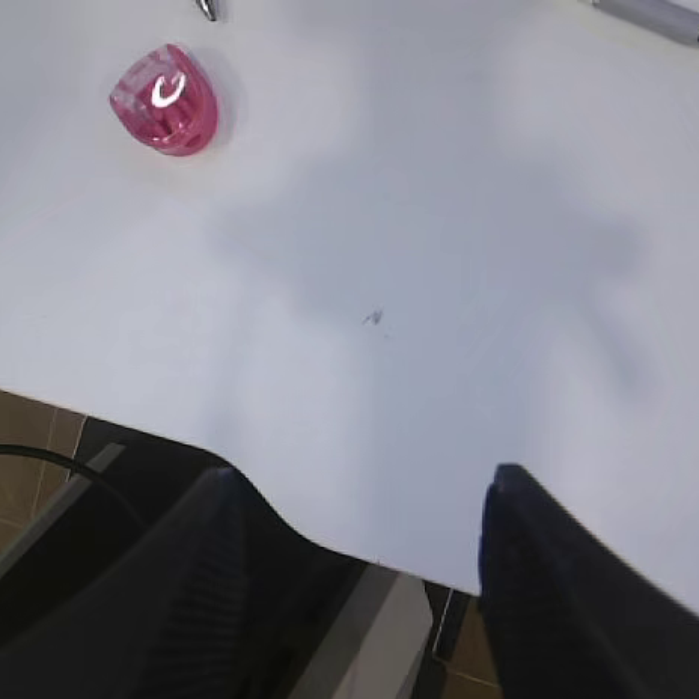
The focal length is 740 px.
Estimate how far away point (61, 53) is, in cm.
32.7
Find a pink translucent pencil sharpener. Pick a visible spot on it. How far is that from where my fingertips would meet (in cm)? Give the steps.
Where the fingertips would meet: pixel (356, 487), depth ~ 12.1 cm
Pink translucent pencil sharpener: pixel (164, 101), depth ~ 29.7 cm
Forward = object depth - fingertip depth = 29.7 - 12.1 = 17.6 cm
Right of the fingertips ~ -7.8 cm
Down from the fingertips ~ -11.8 cm
Total distance = sqrt(forward**2 + right**2 + down**2) = sqrt(17.6**2 + (-7.8)**2 + (-11.8)**2) = 22.6 cm
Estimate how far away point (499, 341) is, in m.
0.292
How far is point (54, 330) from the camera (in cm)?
32.8
